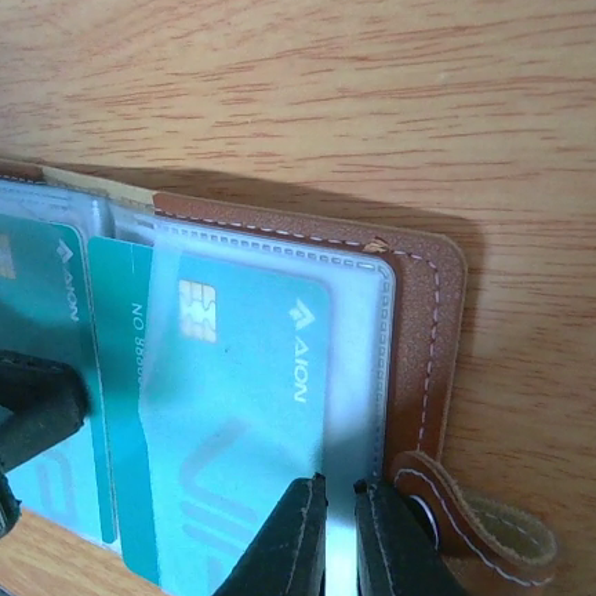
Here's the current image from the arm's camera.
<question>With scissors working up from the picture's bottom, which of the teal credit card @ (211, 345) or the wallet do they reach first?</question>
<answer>the teal credit card</answer>
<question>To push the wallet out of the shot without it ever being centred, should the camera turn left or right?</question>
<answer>right</answer>
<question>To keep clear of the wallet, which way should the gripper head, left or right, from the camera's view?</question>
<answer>right</answer>
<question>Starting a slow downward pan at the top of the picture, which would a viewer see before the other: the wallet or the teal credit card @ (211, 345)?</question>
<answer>the wallet</answer>
